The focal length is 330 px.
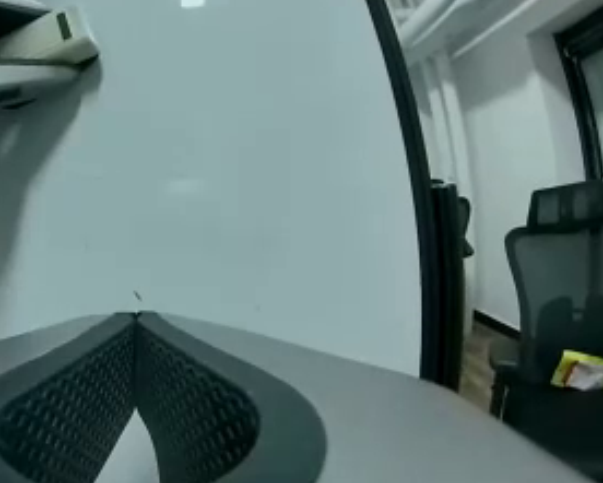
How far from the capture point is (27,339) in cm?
7.1

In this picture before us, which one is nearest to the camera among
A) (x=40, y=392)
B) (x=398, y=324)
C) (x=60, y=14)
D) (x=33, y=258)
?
(x=40, y=392)

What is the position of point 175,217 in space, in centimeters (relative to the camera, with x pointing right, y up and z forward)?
(-10.0, 1.7, 26.0)

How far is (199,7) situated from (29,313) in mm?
331

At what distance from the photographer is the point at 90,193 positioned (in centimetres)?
23.7

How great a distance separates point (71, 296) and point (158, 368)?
0.21 metres

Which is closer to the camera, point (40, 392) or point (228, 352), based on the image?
point (40, 392)

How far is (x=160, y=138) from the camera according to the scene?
248mm

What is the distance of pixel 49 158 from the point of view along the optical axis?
22.2 centimetres

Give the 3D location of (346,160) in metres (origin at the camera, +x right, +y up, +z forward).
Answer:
(0.040, 0.067, 0.294)

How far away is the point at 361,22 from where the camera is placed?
28.7cm

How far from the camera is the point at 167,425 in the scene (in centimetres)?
9.4

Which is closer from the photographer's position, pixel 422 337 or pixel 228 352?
pixel 228 352

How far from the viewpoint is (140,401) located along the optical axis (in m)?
0.10

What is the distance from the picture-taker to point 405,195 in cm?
31.3

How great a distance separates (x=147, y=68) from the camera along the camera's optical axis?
236mm

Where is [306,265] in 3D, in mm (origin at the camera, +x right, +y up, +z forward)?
(5, -20, 295)

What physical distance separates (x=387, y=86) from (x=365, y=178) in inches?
3.43

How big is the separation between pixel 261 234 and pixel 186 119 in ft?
0.38

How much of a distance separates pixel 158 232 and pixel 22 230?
0.420 ft

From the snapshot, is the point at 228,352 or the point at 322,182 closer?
the point at 228,352

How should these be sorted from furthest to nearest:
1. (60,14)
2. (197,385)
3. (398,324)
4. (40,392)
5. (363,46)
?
(398,324)
(363,46)
(60,14)
(197,385)
(40,392)

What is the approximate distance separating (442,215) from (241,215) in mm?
179
